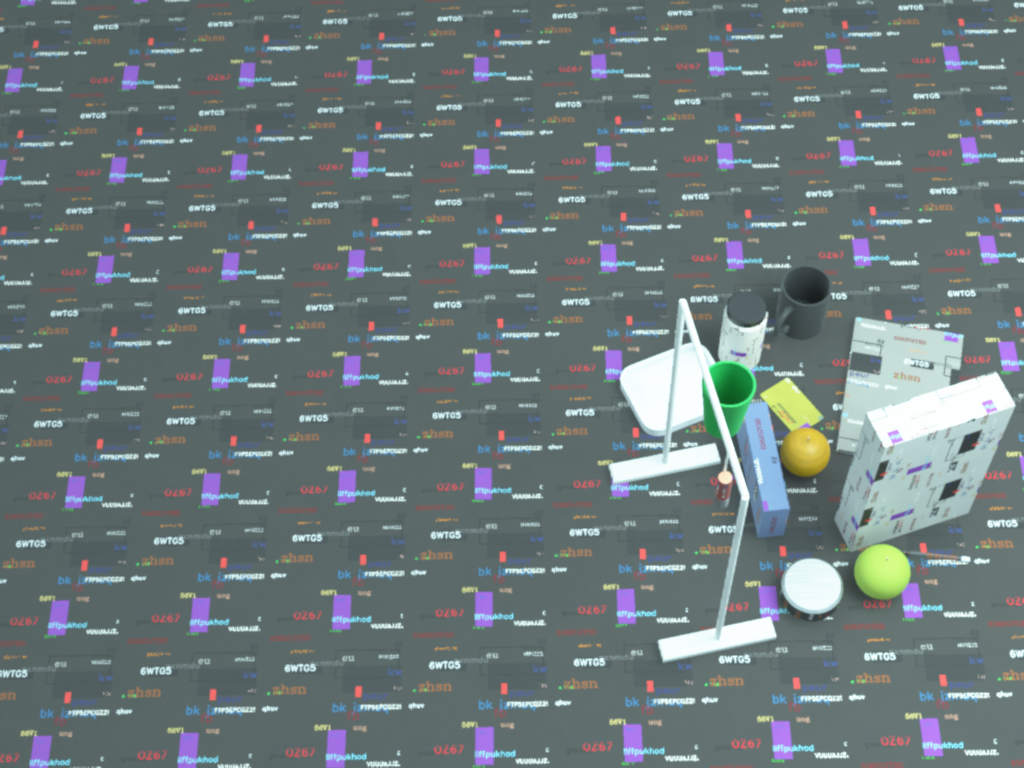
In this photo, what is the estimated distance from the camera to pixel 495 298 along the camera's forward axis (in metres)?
2.717

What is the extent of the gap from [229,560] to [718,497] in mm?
744

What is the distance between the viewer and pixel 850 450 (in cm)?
255.2

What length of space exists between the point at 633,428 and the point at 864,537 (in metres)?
0.375

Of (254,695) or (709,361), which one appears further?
(709,361)

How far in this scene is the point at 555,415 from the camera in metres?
2.605

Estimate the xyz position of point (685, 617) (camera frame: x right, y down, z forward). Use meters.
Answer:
(0.241, 0.325, 2.431)

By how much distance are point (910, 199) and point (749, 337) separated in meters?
0.445

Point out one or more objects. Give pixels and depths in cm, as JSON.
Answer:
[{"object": "tray", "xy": [654, 388], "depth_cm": 262.2}, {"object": "box", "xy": [922, 460], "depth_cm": 229.4}]

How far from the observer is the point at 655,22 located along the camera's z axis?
3.009m

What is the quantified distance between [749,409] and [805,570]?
0.246 meters

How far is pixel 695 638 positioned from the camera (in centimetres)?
240.1

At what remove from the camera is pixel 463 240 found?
9.107ft

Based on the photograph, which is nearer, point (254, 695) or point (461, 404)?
point (254, 695)

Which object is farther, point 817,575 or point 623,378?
point 623,378

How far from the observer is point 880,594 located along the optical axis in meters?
2.398

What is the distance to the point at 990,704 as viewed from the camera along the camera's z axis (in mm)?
2355

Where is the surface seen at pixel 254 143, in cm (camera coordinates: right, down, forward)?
(-42.5, -39.7, 288.8)
